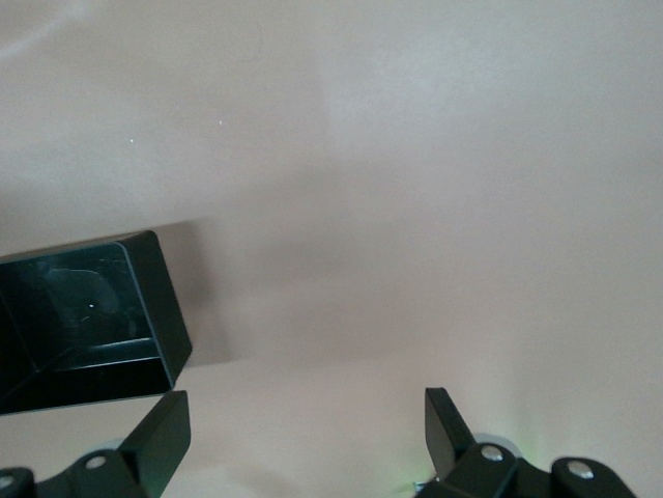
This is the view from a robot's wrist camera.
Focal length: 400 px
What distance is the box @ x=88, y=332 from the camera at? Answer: 69.2 centimeters.
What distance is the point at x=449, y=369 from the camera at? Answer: 67.1 centimeters.
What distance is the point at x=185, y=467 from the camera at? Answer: 77.8 centimeters.
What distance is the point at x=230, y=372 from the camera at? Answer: 70.5 centimeters.
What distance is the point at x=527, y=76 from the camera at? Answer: 53.0 centimeters.
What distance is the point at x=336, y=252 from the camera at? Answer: 62.4 centimeters.
